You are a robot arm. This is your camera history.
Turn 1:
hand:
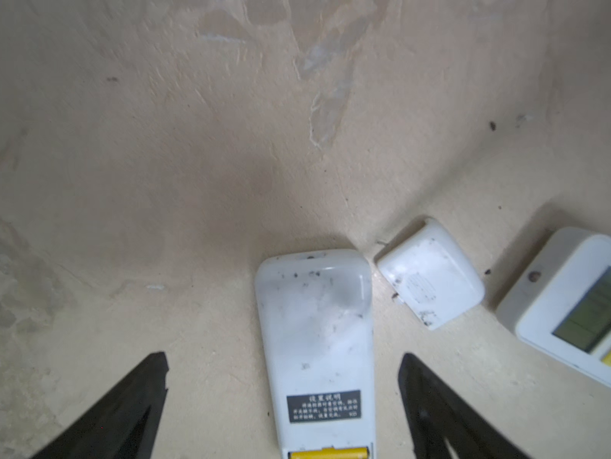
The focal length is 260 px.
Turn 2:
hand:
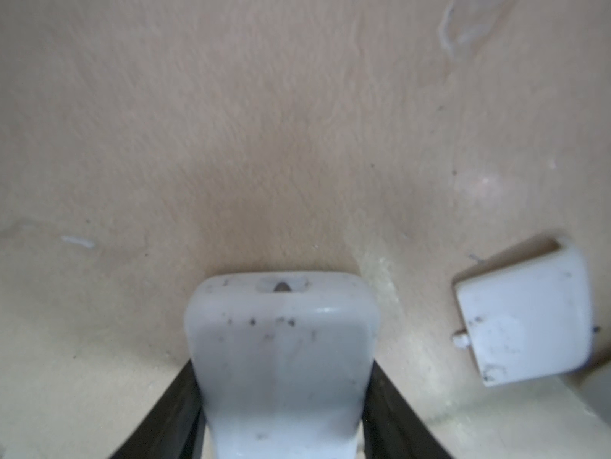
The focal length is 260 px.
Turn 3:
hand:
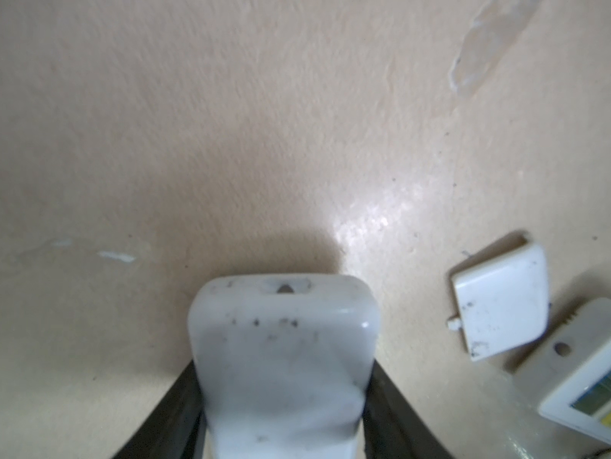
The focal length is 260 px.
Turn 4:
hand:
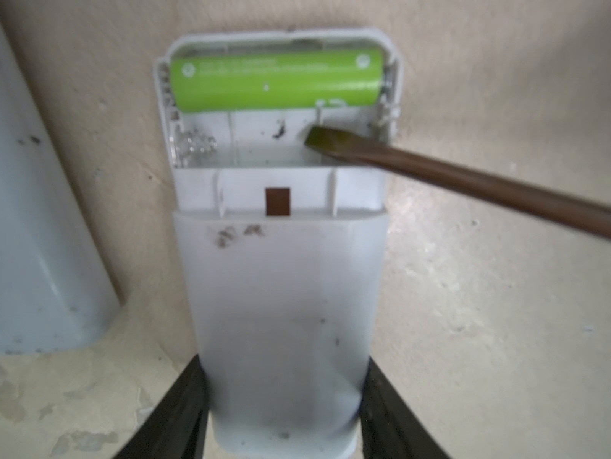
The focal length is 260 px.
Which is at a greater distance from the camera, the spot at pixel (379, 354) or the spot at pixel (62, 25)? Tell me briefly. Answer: The spot at pixel (379, 354), I'd say.
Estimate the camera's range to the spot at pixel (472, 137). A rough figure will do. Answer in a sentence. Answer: The spot at pixel (472, 137) sits about 71mm away.
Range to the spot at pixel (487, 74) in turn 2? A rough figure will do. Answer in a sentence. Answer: That's 60mm.
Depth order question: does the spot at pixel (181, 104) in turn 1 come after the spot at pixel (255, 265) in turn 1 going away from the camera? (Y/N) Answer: N
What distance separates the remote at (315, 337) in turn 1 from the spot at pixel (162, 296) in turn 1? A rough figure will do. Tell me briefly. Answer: Close to 82mm.
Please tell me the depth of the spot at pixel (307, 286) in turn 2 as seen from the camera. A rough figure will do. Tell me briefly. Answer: 70mm or so.
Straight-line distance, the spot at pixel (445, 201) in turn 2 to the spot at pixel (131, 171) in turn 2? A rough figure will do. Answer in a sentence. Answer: It's about 82mm.
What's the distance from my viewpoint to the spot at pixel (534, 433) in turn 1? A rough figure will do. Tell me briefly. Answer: Roughly 174mm from the viewpoint.
